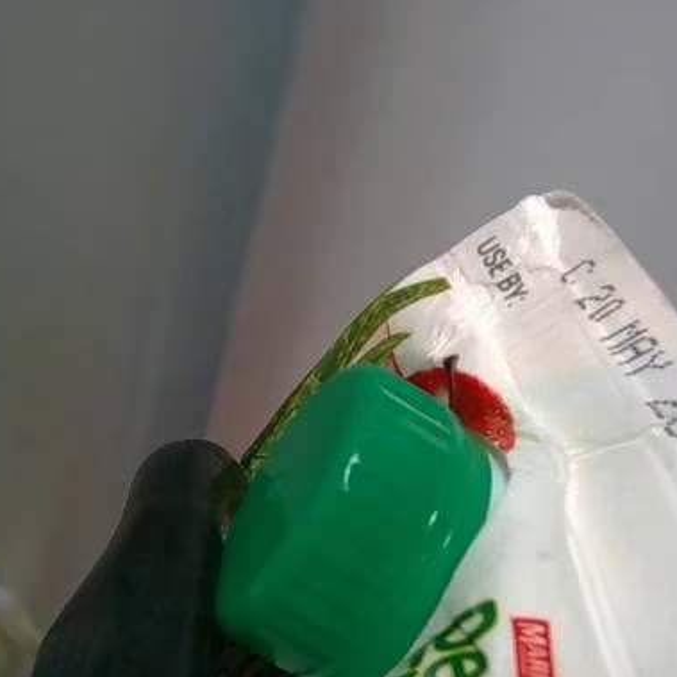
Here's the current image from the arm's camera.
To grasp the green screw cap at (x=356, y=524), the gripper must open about 19mm.
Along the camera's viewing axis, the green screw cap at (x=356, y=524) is 59mm out.
